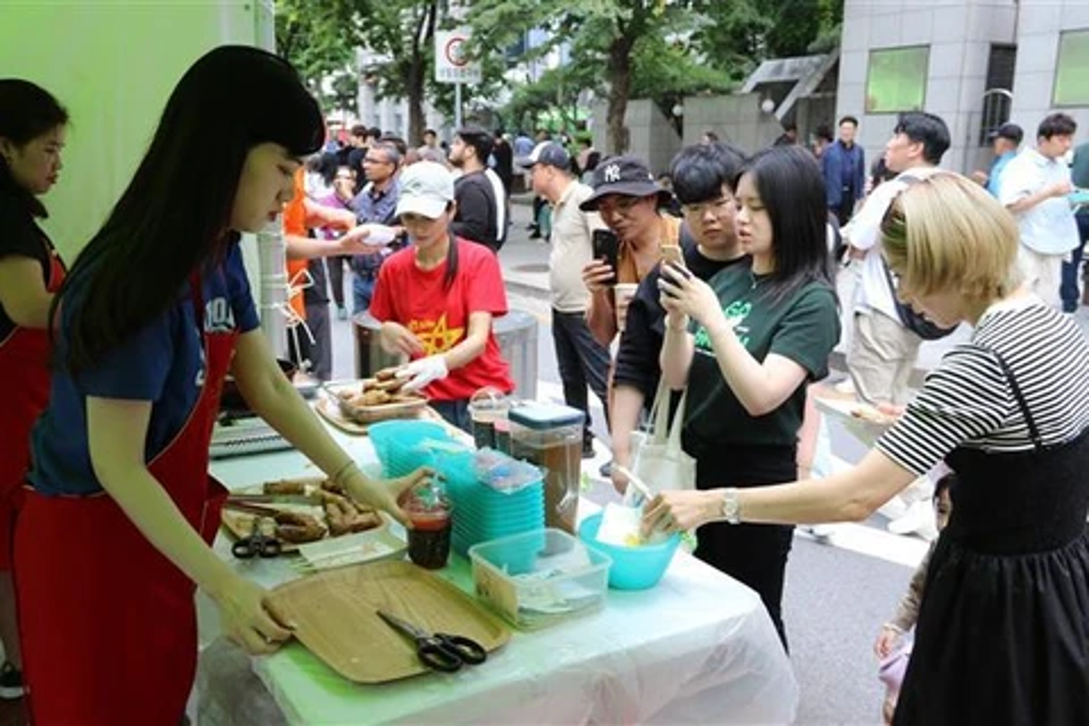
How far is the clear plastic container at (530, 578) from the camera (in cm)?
166.1
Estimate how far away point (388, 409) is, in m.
2.768
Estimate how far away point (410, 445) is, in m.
2.211
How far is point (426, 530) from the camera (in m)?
1.802
